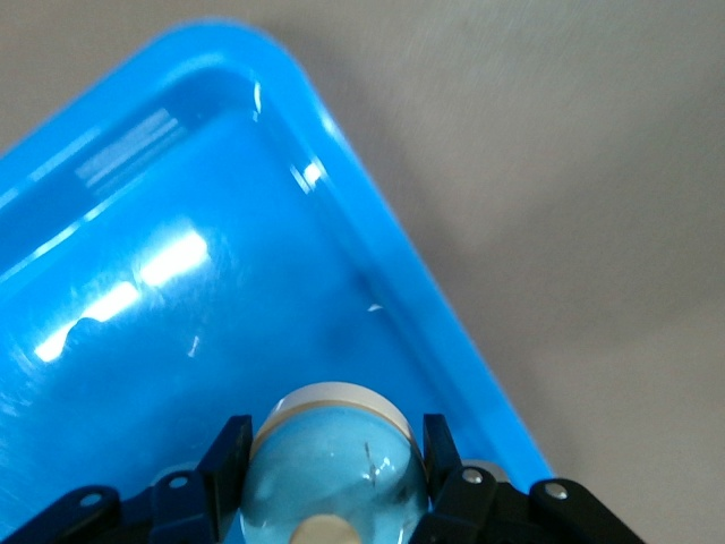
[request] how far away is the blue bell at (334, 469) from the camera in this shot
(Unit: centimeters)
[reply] 12.7 cm
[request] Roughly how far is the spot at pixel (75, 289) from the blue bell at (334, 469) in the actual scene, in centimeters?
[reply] 14.8 cm
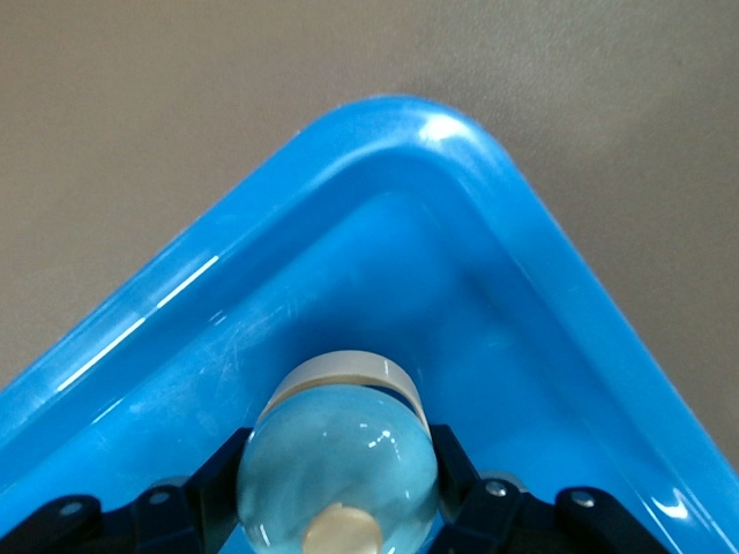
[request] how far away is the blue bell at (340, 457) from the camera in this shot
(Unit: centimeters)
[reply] 11.2 cm
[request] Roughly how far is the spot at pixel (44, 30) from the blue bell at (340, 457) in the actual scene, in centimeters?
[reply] 16.5 cm
